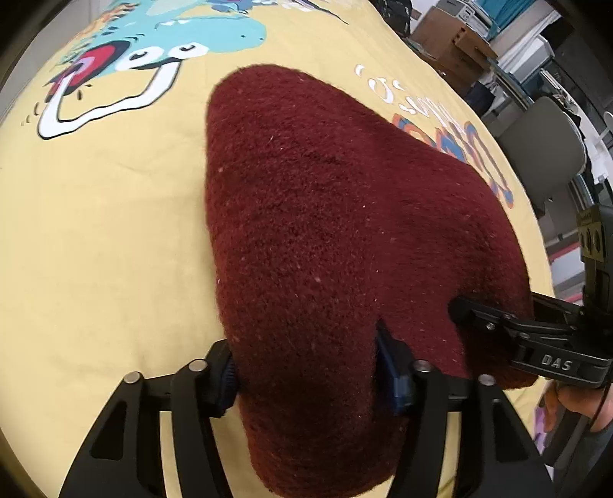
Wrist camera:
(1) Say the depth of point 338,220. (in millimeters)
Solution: 91 mm
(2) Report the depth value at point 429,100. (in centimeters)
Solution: 37.7 cm
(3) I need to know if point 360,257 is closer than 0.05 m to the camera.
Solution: no
